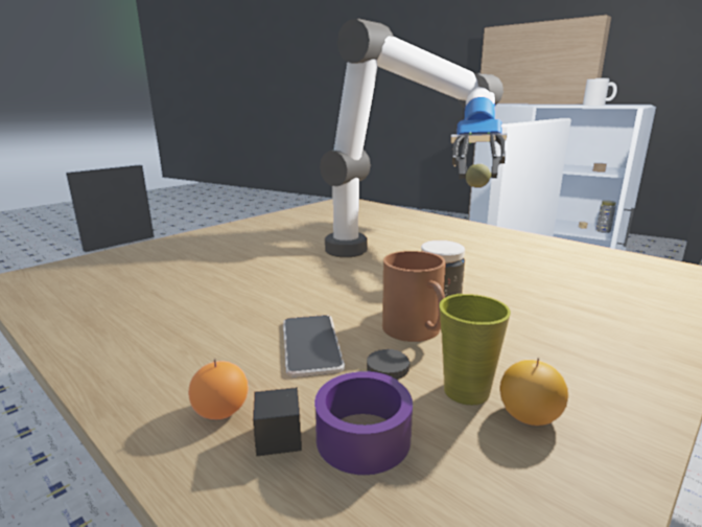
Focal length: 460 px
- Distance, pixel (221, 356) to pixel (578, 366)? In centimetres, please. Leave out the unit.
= 47.2
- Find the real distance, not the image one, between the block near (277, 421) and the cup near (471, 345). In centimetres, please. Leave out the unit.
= 21.4
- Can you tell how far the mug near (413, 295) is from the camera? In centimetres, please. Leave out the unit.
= 62.8
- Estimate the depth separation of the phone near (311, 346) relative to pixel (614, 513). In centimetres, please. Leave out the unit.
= 24.5
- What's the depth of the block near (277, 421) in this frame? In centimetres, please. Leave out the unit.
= 43.8
